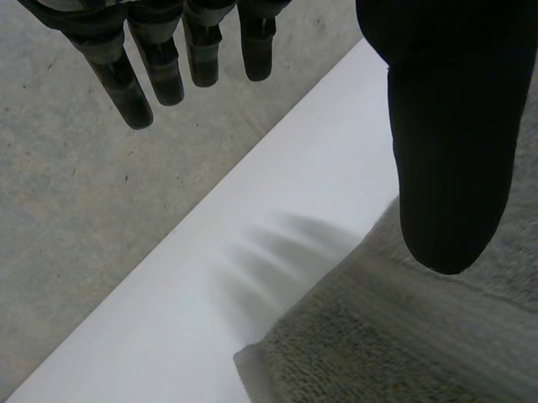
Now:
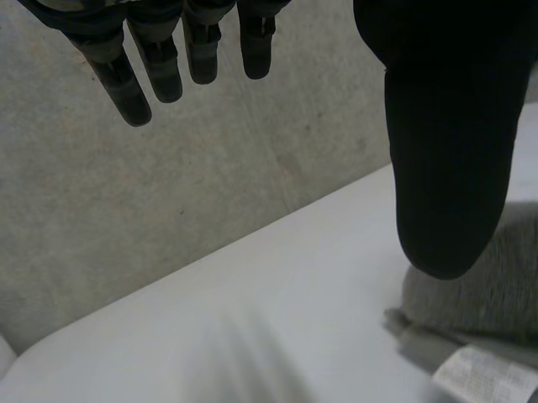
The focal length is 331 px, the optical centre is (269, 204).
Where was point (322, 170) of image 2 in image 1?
[284, 71]
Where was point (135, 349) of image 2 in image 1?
[126, 376]
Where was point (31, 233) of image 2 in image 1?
out of view
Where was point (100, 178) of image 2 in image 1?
out of view
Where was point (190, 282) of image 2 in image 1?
[170, 260]
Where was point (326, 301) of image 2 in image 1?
[370, 213]
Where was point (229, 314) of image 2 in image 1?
[238, 281]
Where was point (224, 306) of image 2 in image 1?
[225, 273]
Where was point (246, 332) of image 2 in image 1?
[273, 296]
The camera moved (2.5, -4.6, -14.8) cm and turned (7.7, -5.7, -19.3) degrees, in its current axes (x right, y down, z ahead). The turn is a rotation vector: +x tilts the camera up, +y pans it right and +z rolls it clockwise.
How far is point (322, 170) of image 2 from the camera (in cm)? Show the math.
Same point in image 1: (284, 71)
Lens distortion: small
Without the rotation = (284, 71) rotated by (-7.7, 5.7, 19.3) degrees = (350, 135)
Shift in y = 135 − 170 = -35 px
Pixels from centre = 135 − 204 = -69 px
Depth = (focal length × move down − pixels from centre × move ahead) / shift = (331 × (-4.6) − (-69) × (-14.8)) / (-35) = (-1522.6 − 1021.2) / (-35) = -2543.8 / (-35) = 72.7 cm
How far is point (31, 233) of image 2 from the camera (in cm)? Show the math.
Same point in image 1: out of view, so can't triangulate
Depth ≈ 55.7 cm
